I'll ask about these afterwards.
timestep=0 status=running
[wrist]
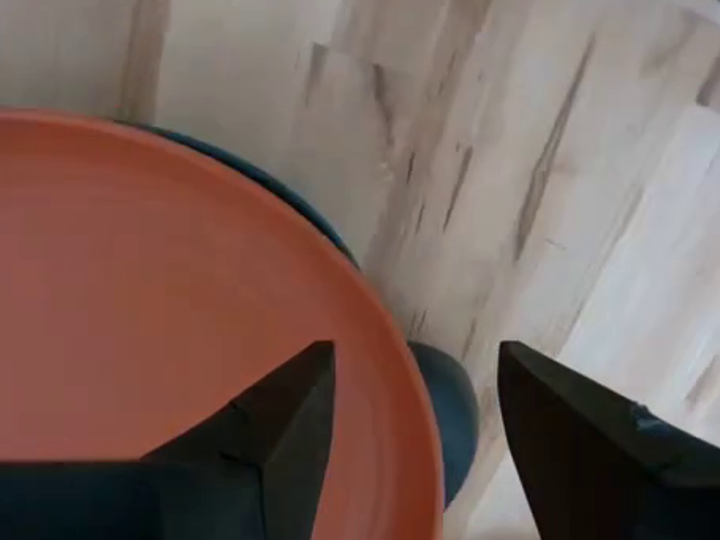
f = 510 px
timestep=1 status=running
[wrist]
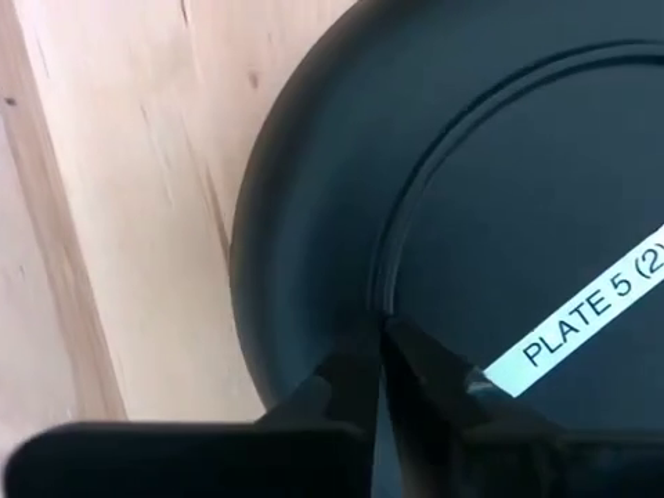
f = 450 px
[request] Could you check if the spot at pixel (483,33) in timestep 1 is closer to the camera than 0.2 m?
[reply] yes
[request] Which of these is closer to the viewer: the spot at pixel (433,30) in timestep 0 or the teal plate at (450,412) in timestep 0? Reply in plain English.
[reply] The closer one is the spot at pixel (433,30) in timestep 0.
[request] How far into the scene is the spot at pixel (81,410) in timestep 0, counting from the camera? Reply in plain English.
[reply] Looks like 0.183 m.
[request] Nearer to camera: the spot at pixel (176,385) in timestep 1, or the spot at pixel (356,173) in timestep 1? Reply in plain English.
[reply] Going with the spot at pixel (356,173) in timestep 1.
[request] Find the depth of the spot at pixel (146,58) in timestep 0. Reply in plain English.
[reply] 0.150 m from the camera.
